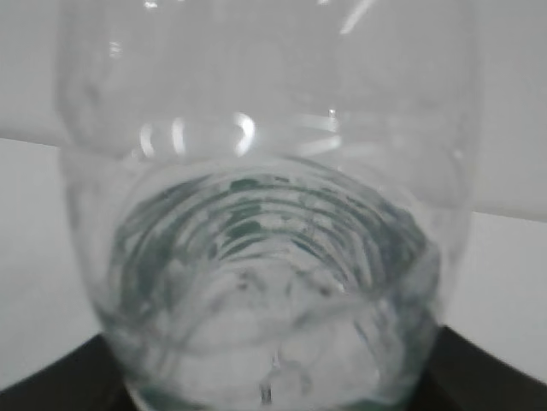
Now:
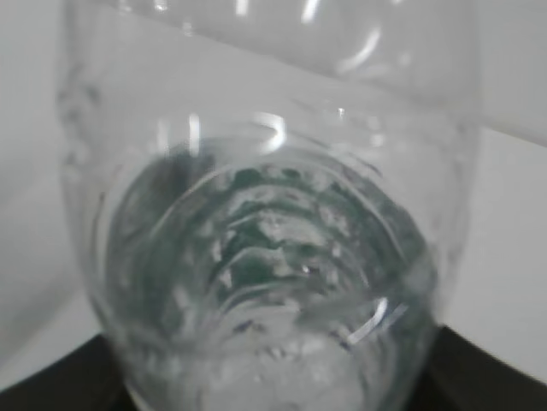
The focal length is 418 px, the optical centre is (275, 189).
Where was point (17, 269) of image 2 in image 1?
out of view
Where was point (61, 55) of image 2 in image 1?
[66, 214]
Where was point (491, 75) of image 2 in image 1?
[485, 165]
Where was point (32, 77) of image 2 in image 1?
[38, 240]
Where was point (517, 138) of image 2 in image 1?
[530, 221]
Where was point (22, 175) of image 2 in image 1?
[23, 346]
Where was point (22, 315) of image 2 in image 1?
out of view
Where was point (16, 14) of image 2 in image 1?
[26, 182]
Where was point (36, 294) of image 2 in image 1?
out of view
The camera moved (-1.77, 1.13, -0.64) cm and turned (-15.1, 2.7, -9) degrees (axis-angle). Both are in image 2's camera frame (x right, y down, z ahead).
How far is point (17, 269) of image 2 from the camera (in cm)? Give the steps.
Match in image 1: out of view, so can't triangulate
Estimated depth ≈ 28.1 cm
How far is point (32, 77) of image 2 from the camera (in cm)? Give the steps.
Match in image 1: (38, 240)
Lens distortion: small
With the camera's turn undone = (38, 240) rotated by (15.1, -2.7, 9) degrees = (11, 88)
Shift in x = 11 - 32 = -21 px
Pixels from centre = 11 - 275 = -264 px
Depth = (focal length × move right - pixels from centre × move ahead) / shift = (418 × (-1.77) - (-264) × (-0.64)) / (-21) = (-739.86 - 168.96) / (-21) = -908.82 / (-21) = 43.3 cm
